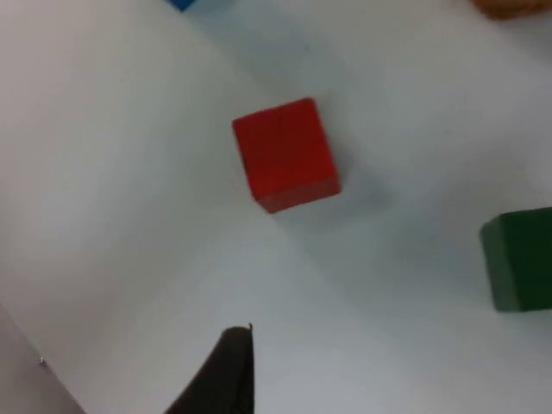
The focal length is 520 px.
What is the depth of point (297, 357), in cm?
31.2
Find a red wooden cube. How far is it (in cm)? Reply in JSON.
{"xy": [286, 155], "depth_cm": 28.7}
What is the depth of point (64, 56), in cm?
37.9
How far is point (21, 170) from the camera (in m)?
0.366
